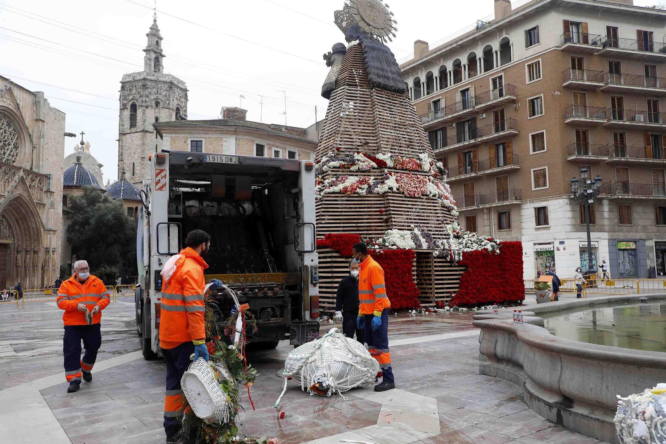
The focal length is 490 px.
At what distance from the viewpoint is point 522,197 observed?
35594 mm

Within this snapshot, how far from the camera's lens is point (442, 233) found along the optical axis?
17609 millimetres

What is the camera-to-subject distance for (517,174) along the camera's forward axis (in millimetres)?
36250

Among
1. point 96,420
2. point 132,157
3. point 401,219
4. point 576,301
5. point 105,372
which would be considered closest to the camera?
point 96,420

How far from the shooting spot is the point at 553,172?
33.7 meters

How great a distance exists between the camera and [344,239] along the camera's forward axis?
14.9 meters

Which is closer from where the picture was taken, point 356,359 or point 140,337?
point 356,359

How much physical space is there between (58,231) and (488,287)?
3482 cm

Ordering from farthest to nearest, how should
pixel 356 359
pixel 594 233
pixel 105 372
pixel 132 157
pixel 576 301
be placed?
pixel 132 157 > pixel 594 233 > pixel 576 301 > pixel 105 372 > pixel 356 359

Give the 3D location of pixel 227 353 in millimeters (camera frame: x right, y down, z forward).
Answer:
(-959, 1193, 4480)

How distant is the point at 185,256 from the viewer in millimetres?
4453

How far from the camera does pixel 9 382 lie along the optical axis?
7.05 m

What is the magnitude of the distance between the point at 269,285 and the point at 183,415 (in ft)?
11.2

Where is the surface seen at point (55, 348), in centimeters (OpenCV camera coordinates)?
(-590, 268, 1047)

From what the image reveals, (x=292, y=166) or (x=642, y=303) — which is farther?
(x=642, y=303)

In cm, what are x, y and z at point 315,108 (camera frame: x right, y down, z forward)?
(-171, -1133, 4900)

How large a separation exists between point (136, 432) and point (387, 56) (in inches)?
675

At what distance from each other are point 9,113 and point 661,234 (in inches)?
1898

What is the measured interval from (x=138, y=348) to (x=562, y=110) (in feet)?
107

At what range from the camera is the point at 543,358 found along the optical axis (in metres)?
4.80

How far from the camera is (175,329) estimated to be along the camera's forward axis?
427 cm

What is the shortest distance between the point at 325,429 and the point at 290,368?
5.56 ft

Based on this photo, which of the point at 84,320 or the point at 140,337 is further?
the point at 140,337
